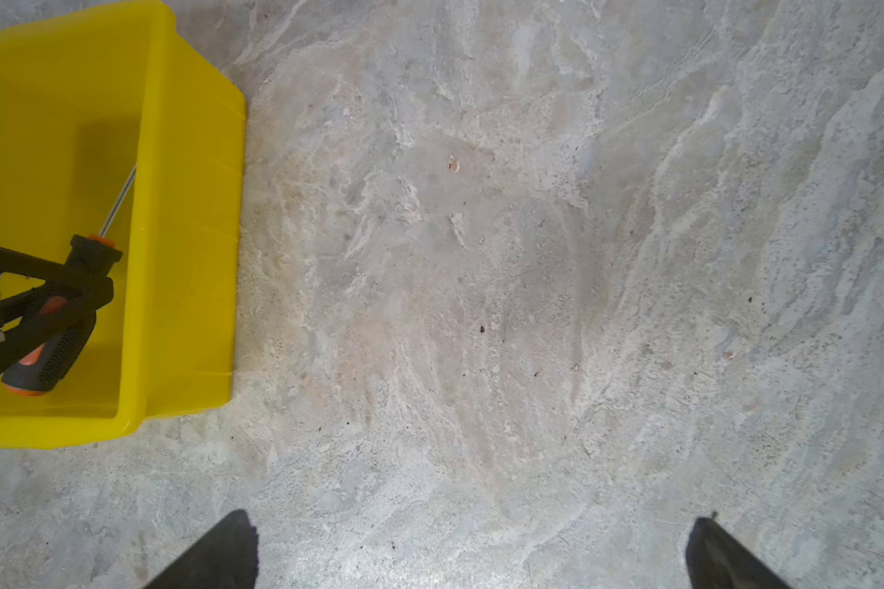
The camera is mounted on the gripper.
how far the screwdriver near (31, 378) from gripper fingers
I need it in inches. 12.2
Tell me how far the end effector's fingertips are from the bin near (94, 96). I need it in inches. 15.8
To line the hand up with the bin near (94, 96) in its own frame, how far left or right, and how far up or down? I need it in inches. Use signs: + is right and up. -11.1, 3.3
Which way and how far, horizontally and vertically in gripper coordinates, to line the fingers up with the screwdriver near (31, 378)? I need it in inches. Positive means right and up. -10.7, -2.3
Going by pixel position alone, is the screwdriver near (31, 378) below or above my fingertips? above
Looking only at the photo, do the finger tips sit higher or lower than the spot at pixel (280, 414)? lower
